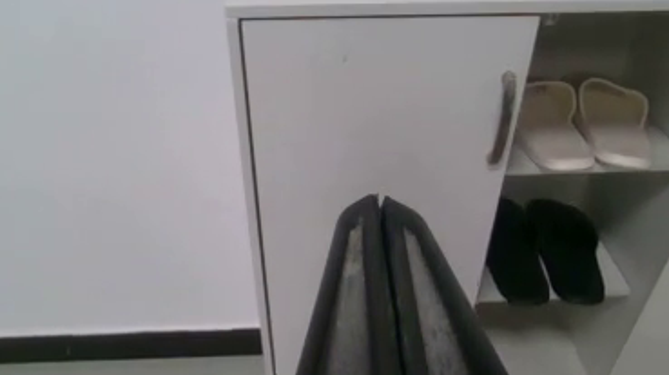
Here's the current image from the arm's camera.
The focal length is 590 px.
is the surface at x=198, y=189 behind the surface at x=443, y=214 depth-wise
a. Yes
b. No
a
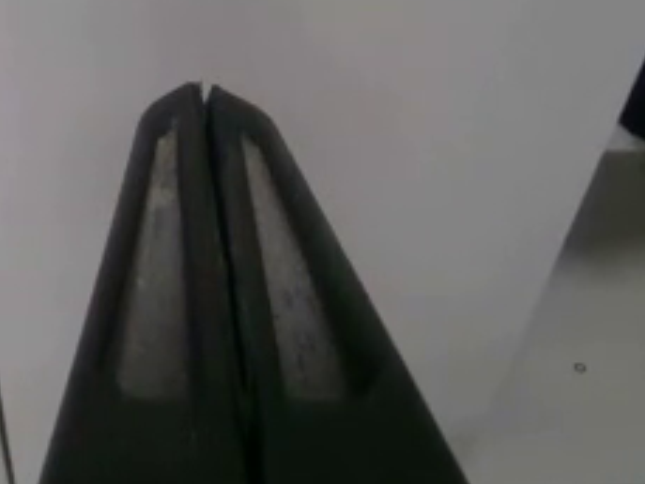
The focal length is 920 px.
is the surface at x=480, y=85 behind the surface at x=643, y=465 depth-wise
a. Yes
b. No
b
